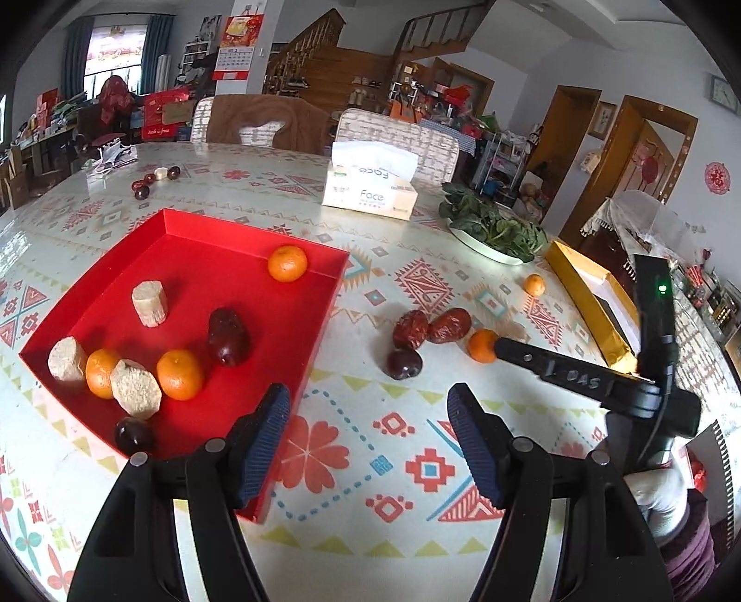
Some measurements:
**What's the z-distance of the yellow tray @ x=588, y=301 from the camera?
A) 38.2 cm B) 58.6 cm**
A) 38.2 cm

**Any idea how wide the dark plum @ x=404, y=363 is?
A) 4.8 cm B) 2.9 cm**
B) 2.9 cm

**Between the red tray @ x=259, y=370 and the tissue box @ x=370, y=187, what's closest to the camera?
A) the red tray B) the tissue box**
A) the red tray

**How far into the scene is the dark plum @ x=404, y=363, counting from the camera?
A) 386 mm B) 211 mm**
B) 211 mm

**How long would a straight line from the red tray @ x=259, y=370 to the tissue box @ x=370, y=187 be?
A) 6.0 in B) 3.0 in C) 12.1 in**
C) 12.1 in

